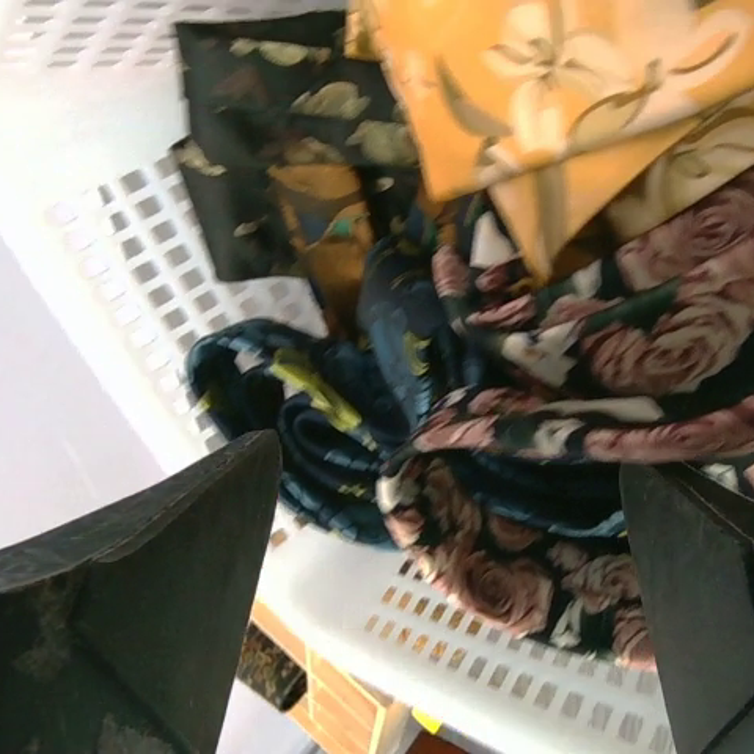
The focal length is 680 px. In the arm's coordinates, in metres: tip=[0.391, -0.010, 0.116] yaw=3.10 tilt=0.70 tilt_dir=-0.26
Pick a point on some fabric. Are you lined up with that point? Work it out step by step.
Fabric: at (688, 93)
Going straight down, the gripper lands at: (507, 401)
Offset right in the image ≈ 0.026 m
Offset up in the image ≈ 0.077 m
Image right, in the arm's axes = (cos(yaw), sin(yaw)) = (cos(3.10), sin(3.10)) = (-0.999, 0.042)
Image up, in the arm's axes = (-sin(yaw), cos(yaw)) = (-0.042, -0.999)
Move = offset right × image right + offset up × image up = 0.026 × (-0.999, 0.042) + 0.077 × (-0.042, -0.999) = (-0.029, -0.076) m
New position = tip + move = (0.391, -0.010) + (-0.029, -0.076) = (0.362, -0.086) m
Length of the move = √((-0.029)² + (-0.076)²) = 0.081 m
Lined up (within 0.02 m)? 0.081 ≥ 0.02, so no
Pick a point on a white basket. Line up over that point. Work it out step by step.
White basket: at (46, 74)
Going straight down, the gripper lands at: (507, 401)
Offset right in the image ≈ -0.179 m
Offset up in the image ≈ 0.040 m
Image right, in the arm's axes = (cos(yaw), sin(yaw)) = (cos(3.10), sin(3.10)) = (-0.999, 0.042)
Image up, in the arm's axes = (-sin(yaw), cos(yaw)) = (-0.042, -0.999)
Move = offset right × image right + offset up × image up = -0.179 × (-0.999, 0.042) + 0.040 × (-0.042, -0.999) = (0.177, -0.047) m
New position = tip + move = (0.391, -0.010) + (0.177, -0.047) = (0.568, -0.057) m
Length of the move = √(0.177² + (-0.047)²) = 0.183 m
Lined up before the move (within 0.02 m)? 0.183 ≥ 0.02, so no
